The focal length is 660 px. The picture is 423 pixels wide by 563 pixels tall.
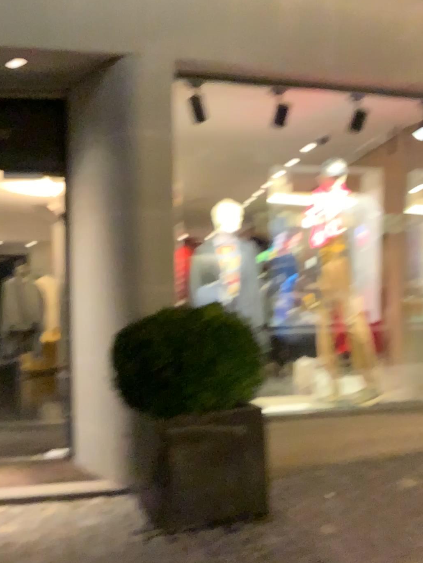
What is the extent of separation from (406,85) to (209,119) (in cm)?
142

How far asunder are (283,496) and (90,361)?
1621 mm

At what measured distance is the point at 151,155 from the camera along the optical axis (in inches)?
155

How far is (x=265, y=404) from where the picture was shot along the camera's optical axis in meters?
4.59

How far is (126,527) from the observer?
3312 mm

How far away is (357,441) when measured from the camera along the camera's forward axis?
4.38 m

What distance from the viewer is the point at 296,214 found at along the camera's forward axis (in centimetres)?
461

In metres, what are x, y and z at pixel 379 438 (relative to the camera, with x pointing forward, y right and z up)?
(4.42, 1.13, -1.06)

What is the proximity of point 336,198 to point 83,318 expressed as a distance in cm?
197

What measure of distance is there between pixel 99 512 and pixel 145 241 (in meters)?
1.57

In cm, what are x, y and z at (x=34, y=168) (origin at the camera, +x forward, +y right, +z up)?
(478, -128, 82)

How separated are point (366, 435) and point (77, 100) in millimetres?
3021

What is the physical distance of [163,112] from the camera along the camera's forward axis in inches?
156

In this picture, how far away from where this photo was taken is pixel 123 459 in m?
4.04

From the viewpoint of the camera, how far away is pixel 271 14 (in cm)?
423

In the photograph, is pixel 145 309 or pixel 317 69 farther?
pixel 317 69

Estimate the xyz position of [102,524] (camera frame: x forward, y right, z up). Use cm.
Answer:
(337, -57, -127)

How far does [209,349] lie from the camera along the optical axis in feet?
10.7

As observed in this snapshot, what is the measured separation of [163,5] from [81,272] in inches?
71.1
